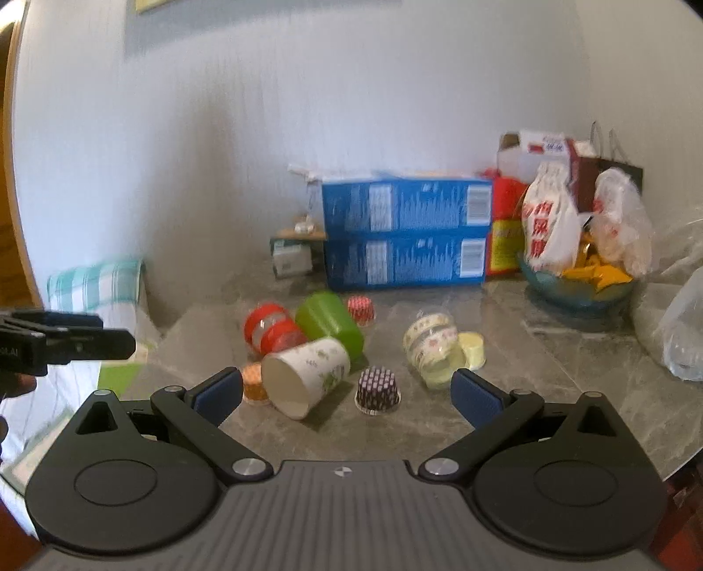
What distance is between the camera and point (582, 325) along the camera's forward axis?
16.47 inches

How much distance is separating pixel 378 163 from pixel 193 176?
0.484 metres

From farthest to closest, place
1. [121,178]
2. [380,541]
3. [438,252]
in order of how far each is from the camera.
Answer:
[121,178]
[438,252]
[380,541]

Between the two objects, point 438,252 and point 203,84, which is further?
point 203,84

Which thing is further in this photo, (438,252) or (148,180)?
(148,180)

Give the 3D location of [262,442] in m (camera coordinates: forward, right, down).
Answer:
(0.291, -0.081, 0.147)

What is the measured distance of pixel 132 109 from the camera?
679mm

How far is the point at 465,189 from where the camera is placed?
1.771ft

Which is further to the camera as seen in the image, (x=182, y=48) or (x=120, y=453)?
(x=182, y=48)

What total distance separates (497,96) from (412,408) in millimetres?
814

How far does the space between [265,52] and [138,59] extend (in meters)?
0.398

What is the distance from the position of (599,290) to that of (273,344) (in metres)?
0.464

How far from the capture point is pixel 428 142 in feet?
2.461

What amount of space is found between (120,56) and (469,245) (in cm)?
109.2

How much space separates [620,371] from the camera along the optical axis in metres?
0.304

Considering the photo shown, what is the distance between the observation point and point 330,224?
564mm

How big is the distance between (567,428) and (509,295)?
545mm

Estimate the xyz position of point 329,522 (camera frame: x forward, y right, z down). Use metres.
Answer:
(0.042, -0.003, 0.036)

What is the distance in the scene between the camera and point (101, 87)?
2.091 ft

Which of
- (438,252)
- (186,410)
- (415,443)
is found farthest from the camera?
(438,252)

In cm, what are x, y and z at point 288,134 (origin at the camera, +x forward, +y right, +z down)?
(73.9, -14.2, -38.9)

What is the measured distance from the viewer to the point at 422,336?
1.141 ft

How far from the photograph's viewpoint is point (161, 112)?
2.275ft
